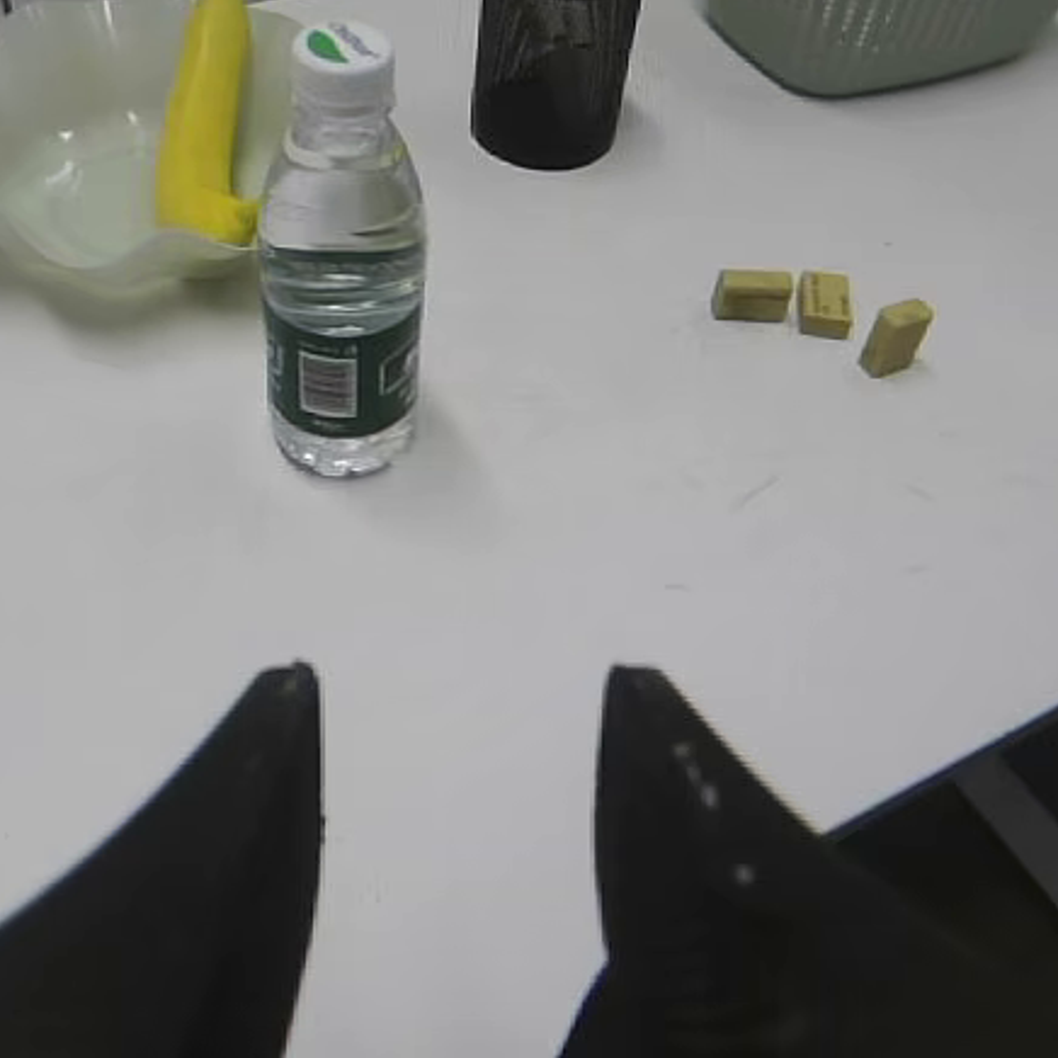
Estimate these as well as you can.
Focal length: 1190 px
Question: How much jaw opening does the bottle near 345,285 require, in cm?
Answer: About 5.6cm.

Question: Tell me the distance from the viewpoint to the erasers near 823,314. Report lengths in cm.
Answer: About 53.2cm.

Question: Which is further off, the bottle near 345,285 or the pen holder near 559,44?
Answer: The pen holder.

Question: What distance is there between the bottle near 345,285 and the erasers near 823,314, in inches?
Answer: About 9.6in.

